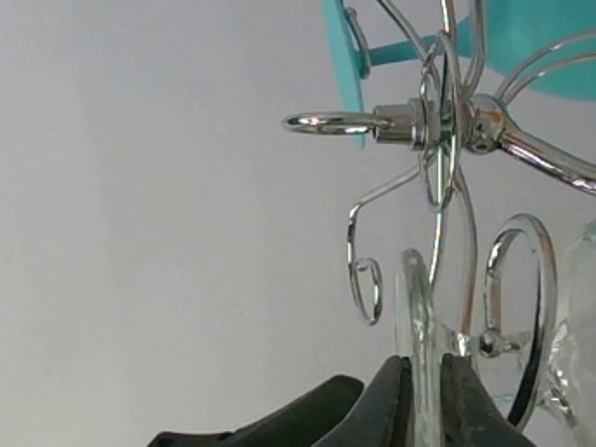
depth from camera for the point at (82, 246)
Roughly 72.7 cm
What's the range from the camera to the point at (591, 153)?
Roughly 72.2 cm
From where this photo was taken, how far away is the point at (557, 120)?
Roughly 71.5 cm
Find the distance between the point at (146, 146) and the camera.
Roughly 71.0 cm
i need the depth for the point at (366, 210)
Roughly 72.4 cm
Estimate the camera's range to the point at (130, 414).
Roughly 76.2 cm
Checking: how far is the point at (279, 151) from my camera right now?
Roughly 71.4 cm
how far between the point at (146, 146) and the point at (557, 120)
Roughly 38.8 cm
